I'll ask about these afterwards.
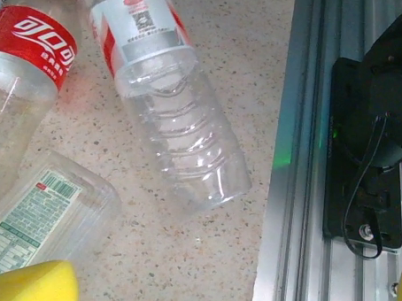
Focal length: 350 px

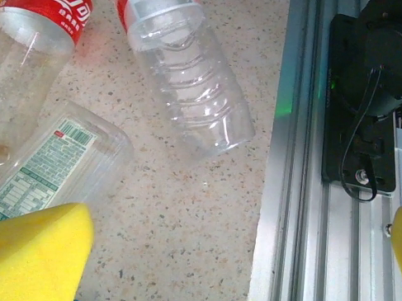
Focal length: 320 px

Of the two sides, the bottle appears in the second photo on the left.
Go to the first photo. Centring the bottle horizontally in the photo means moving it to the right.
